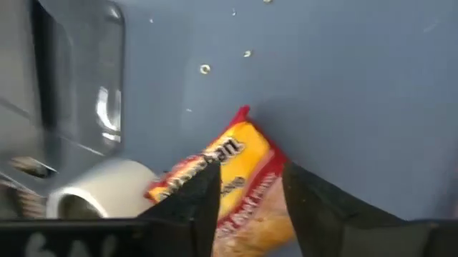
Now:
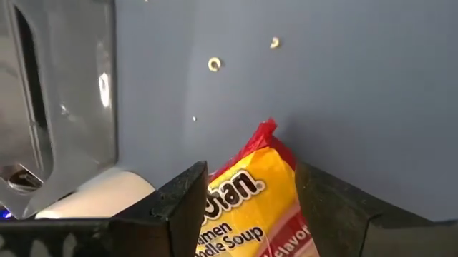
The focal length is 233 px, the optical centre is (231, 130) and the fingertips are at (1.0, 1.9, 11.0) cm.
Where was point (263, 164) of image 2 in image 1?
[243, 132]
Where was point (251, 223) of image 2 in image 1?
[236, 174]
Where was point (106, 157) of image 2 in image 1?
[110, 149]
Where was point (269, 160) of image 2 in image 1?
[247, 129]
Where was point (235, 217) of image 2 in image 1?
[224, 171]
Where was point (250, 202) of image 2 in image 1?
[235, 159]
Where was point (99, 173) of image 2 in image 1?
[105, 162]
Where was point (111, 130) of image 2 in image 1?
[118, 125]
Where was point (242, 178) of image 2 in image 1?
[230, 142]
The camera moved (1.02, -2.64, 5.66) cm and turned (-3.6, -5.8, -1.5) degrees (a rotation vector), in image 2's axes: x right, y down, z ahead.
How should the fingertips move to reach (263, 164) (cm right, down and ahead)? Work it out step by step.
Match in image 1: (243, 132)
Lens distortion: small
Without the rotation = (243, 132) rotated by (3.6, 5.8, 1.5) degrees = (267, 118)
Disparity in y = 118 - 164 = -46 px
Pixels from centre = 118 - 130 = -12 px
Depth = (focal length * move down - pixels from centre * move ahead) / disparity = (233 * (-2.64) - (-12) * 5.66) / (-46) = (-615.12 - (-67.92)) / (-46) = -547.2 / (-46) = 11.9 cm
Right of the camera = (x - centre x) * depth / focal length = (263 - 231) * 11.9 / 233 = 1.6 cm
Down from the camera = (y - centre y) * depth / focal length = (164 - 130) * 11.9 / 233 = 1.7 cm
From the fingertips = (right, down, depth) - fingertips = (1.6, 1.7, 11.9) - (1.0, 1.9, 11.0) = (0.6, -0.2, 0.9) cm
If I closed now, would that point be between the fingertips? maybe
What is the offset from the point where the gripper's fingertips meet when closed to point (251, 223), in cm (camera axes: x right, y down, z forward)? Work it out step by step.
Match in image 1: (236, 174)
Lens distortion: small
Without the rotation = (236, 174) rotated by (3.6, 5.8, 1.5) degrees = (259, 160)
Disparity in y = 160 - 223 = -63 px
Pixels from centre = 160 - 130 = 30 px
Depth = (focal length * move down - pixels from centre * move ahead) / disparity = (233 * (-2.64) - 30 * 5.66) / (-63) = (-615.12 - 169.8) / (-63) = -784.92 / (-63) = 12.5 cm
Right of the camera = (x - centre x) * depth / focal length = (251 - 231) * 12.5 / 233 = 1.1 cm
Down from the camera = (y - centre y) * depth / focal length = (223 - 130) * 12.5 / 233 = 5.0 cm
From the fingertips = (right, down, depth) - fingertips = (1.1, 5.0, 12.5) - (1.0, 1.9, 11.0) = (0.1, 3.1, 1.5) cm
If I closed now, would that point be between the fingertips? no
